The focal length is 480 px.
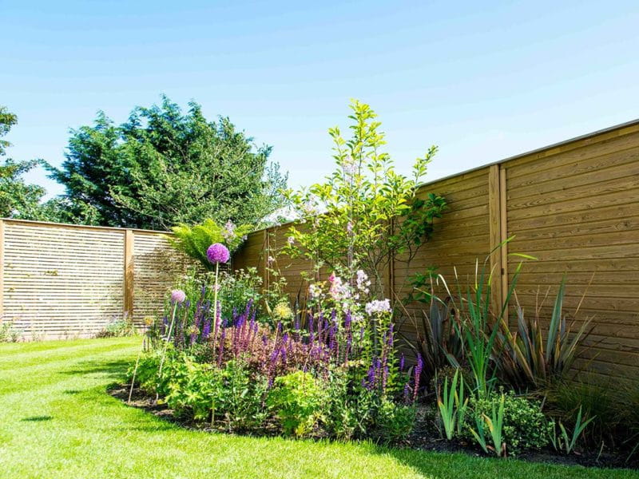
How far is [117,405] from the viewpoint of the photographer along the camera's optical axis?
11.9 feet

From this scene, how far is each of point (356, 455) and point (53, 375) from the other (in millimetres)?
3763

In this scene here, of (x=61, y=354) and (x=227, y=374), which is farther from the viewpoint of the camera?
(x=61, y=354)

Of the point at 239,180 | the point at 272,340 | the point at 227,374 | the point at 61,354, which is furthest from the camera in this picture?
the point at 239,180

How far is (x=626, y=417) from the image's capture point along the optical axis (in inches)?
107

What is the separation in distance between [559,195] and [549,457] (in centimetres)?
199

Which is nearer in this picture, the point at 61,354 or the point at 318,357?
the point at 318,357

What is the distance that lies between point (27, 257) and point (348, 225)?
6.34m

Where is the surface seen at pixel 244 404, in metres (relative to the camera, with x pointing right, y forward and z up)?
(-0.48, 3.04, -1.05)

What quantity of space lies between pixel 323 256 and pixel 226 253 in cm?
186

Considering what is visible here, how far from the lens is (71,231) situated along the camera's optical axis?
8695 millimetres

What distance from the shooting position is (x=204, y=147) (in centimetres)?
1554

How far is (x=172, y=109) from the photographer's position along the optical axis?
1614 centimetres

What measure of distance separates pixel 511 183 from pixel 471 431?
2273 mm

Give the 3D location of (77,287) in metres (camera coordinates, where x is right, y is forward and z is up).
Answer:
(-4.41, 8.68, -0.86)

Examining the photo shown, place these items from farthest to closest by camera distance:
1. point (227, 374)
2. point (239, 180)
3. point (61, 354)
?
point (239, 180) > point (61, 354) > point (227, 374)

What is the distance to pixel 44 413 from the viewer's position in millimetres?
3441

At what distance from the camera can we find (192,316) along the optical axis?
5.44 m

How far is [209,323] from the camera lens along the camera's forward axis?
13.0 feet

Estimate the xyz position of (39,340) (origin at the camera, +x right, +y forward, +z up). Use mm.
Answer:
(-4803, 8188, -1734)

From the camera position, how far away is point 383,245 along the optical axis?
5.26m

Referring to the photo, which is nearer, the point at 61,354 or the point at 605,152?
the point at 605,152

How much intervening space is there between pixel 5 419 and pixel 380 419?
8.43 feet
